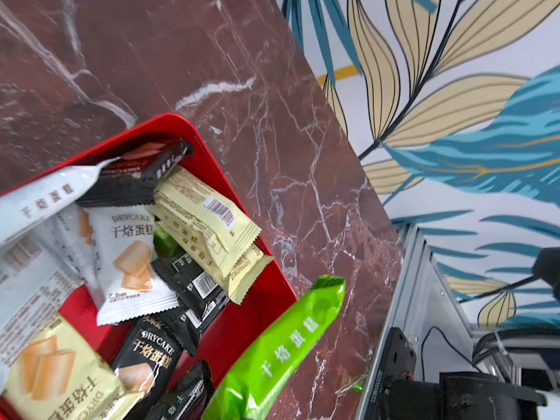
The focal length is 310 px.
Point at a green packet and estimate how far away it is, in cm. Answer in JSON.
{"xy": [249, 390], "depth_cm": 9.7}
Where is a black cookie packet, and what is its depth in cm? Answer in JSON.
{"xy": [127, 182], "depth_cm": 18.2}
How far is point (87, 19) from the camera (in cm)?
24.9
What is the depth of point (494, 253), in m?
0.56
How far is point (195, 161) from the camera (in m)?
0.24
